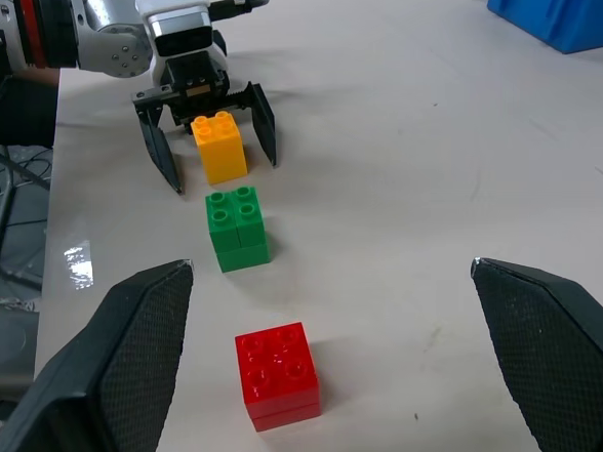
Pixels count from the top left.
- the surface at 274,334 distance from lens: 17.6 centimetres
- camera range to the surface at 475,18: 47.2 centimetres
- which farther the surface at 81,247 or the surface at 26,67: the surface at 26,67
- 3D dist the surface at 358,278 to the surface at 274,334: 7.3 centimetres
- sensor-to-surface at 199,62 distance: 30.5 centimetres
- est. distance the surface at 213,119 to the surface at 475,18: 36.1 centimetres
